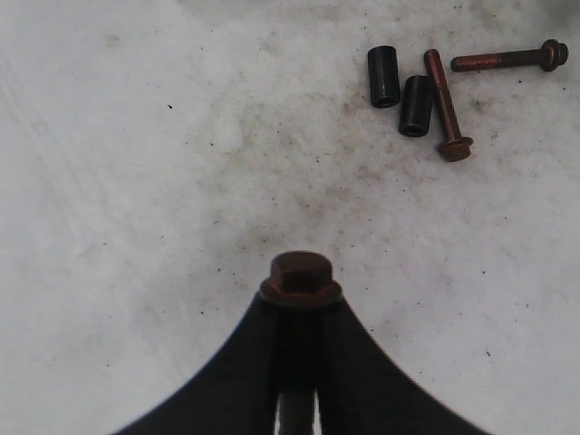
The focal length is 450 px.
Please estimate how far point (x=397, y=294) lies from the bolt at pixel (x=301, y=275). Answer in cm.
They're about 16.5 centimeters apart.

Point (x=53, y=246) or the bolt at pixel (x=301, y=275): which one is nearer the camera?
The bolt at pixel (x=301, y=275) is closer to the camera.

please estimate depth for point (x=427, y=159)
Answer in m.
0.279 meters or so.

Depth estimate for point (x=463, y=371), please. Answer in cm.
It's about 25.4 centimeters away.

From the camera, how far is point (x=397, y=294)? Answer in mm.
Somewhere near 258 millimeters.

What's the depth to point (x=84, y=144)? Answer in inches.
Roughly 10.0 inches from the viewpoint.

